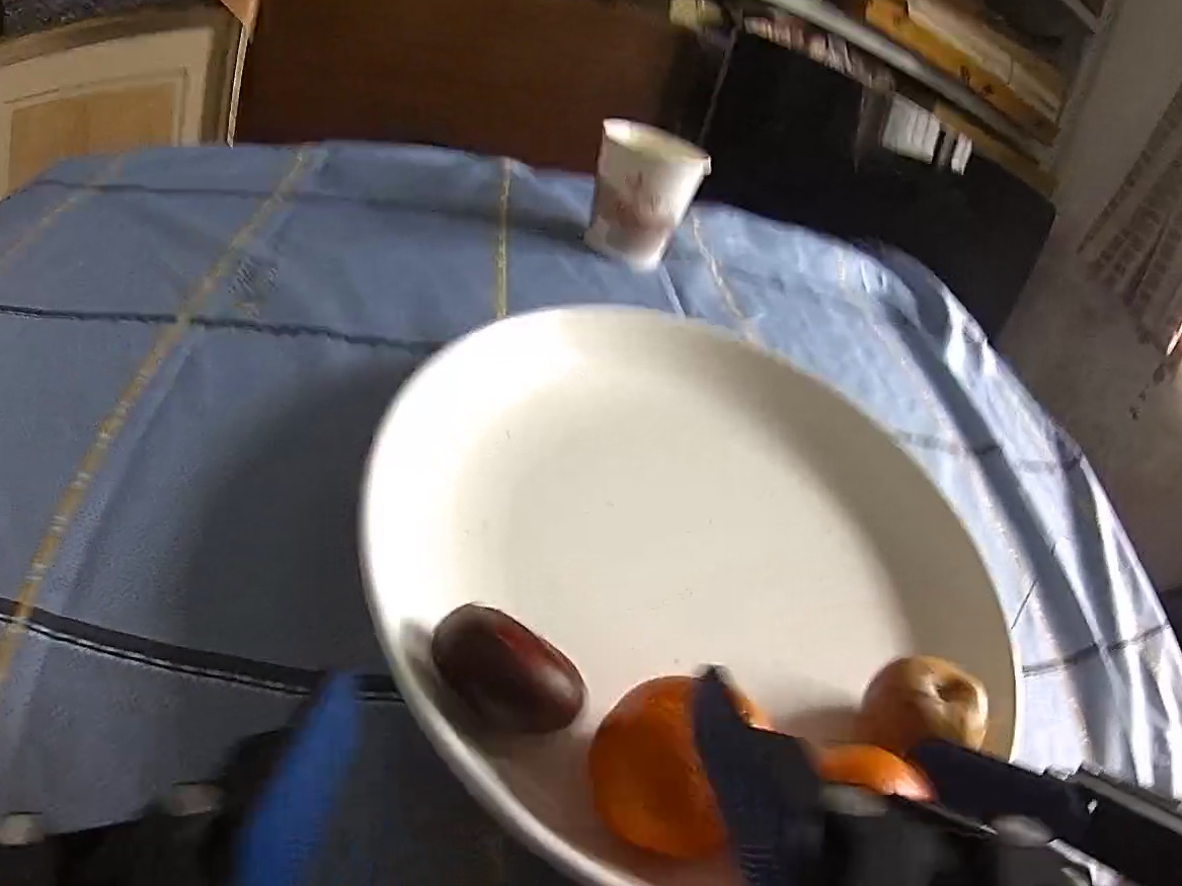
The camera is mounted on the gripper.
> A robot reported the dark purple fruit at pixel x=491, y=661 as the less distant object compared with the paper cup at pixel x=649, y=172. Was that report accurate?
yes
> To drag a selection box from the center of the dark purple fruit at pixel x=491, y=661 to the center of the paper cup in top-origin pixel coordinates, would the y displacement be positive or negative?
negative
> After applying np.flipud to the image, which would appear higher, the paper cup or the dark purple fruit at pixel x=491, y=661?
the dark purple fruit
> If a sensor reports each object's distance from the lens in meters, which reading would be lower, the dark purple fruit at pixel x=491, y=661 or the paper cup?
the dark purple fruit
